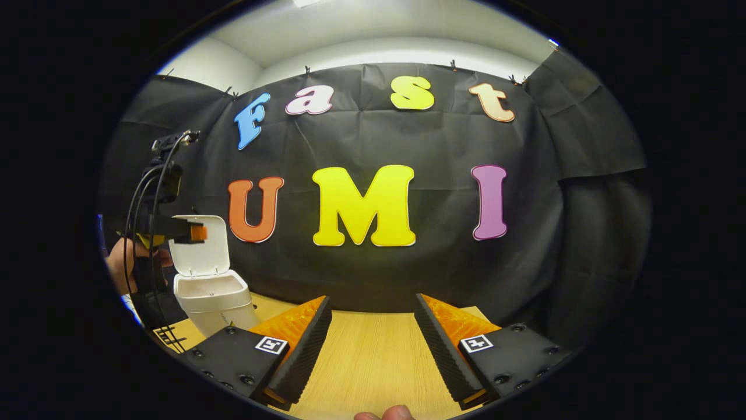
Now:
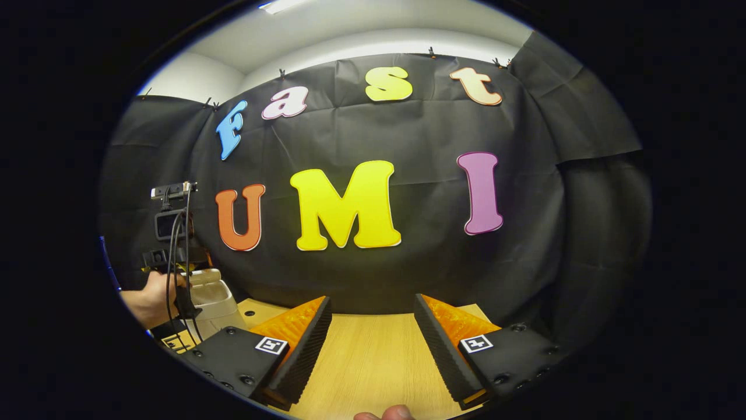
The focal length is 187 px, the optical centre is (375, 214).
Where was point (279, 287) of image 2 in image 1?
[287, 281]
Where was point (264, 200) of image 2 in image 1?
[281, 194]
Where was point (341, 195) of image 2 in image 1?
[363, 194]
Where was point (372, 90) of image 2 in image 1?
[397, 98]
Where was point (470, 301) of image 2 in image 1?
[470, 303]
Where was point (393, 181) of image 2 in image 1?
[412, 186]
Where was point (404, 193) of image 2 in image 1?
[421, 197]
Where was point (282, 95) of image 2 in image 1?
[307, 92]
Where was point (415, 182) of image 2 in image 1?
[432, 188]
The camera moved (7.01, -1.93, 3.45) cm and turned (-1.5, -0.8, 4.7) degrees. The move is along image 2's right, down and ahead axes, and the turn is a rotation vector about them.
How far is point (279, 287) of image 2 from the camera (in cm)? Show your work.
Match in image 1: (287, 281)
Lens distortion: too large to triangulate
Depth ≈ 65.5 cm
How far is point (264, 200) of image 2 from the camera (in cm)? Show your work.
Match in image 1: (281, 194)
Lens distortion: too large to triangulate
Depth ≈ 65.2 cm
